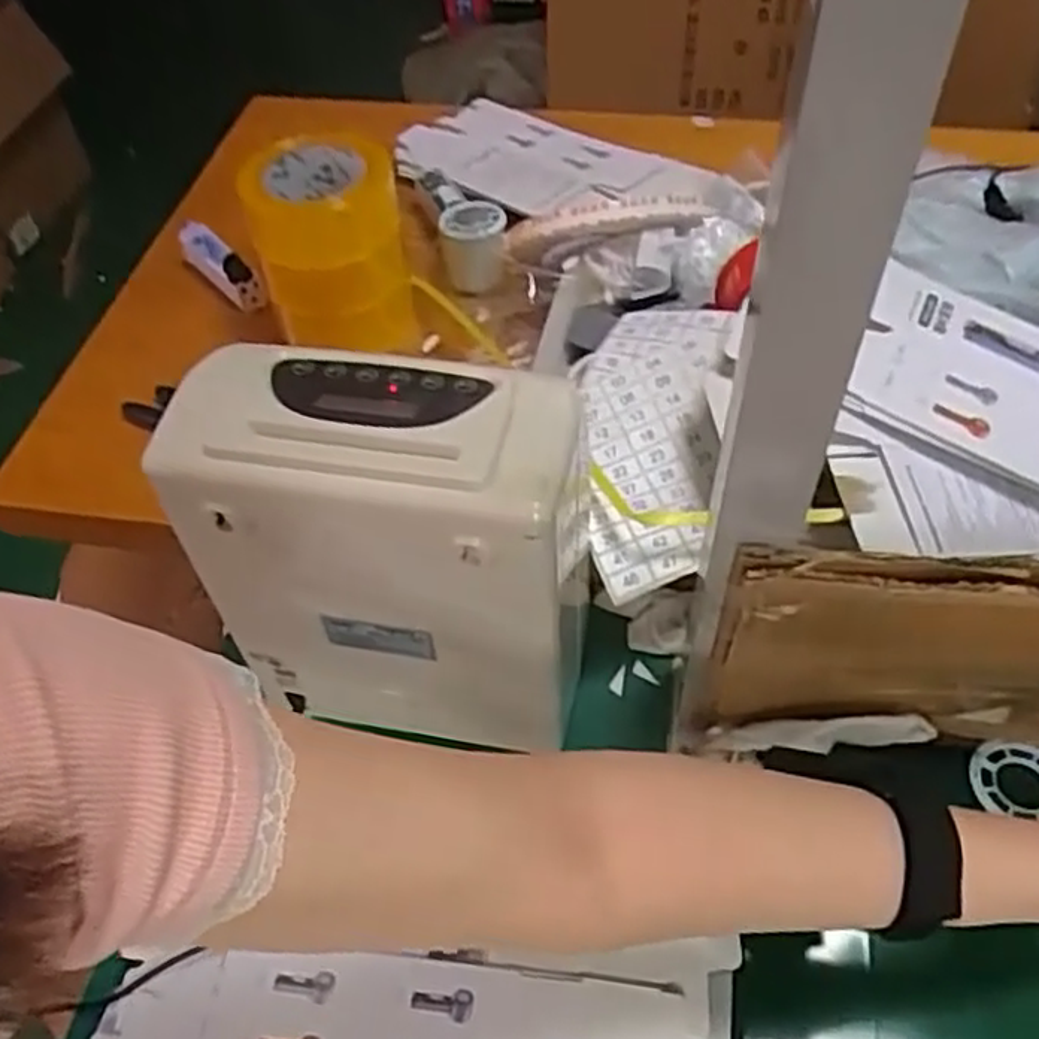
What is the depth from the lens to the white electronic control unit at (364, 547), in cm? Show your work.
Edges: (142, 469), (585, 469)
True span parallel to the image plane ~ 22.7 cm
Span in the image = 585 - 142 = 443 px
Focal length ~ 960 px
Distance from the camera = focal length * true span / span in the image = 960 * 22.7 / 443 = 49.2 cm
